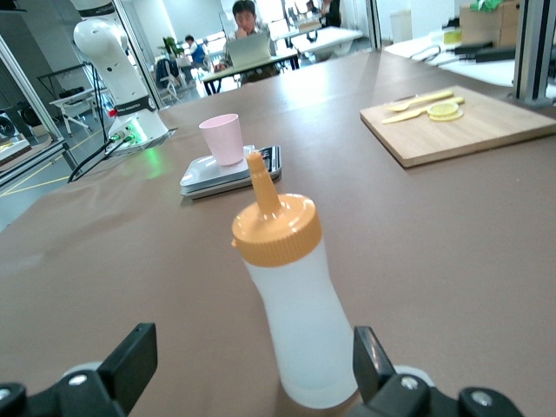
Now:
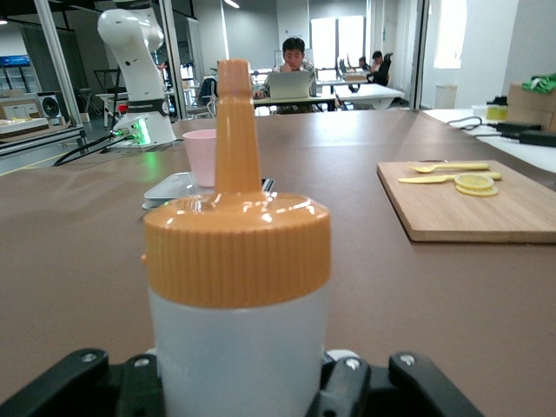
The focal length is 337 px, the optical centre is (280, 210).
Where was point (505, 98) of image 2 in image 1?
[457, 20]
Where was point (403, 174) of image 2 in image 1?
[384, 116]
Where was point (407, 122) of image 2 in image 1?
[373, 64]
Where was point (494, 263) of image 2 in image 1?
[468, 169]
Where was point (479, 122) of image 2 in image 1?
[438, 50]
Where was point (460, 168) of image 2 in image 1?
[429, 99]
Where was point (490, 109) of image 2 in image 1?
[446, 34]
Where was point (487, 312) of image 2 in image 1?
[467, 202]
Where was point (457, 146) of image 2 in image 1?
[423, 79]
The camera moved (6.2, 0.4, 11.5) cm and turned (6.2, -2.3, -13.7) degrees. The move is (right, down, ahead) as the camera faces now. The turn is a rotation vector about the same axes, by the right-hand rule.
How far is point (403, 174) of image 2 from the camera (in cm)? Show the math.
Match in image 1: (384, 116)
Lens distortion: small
Corrected for the turn = (384, 116) rotated by (-6.2, 2.3, 13.7) degrees = (412, 181)
Parallax in x = 412 - 403 = 9 px, too small to triangulate
Depth ≈ 62.3 cm
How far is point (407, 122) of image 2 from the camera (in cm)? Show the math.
Match in image 1: (373, 64)
Lens distortion: small
Corrected for the turn = (373, 64) rotated by (-6.2, 2.3, 13.7) degrees = (411, 130)
Parallax in y = 130 - 122 = 8 px, too small to triangulate
Depth ≈ 127.1 cm
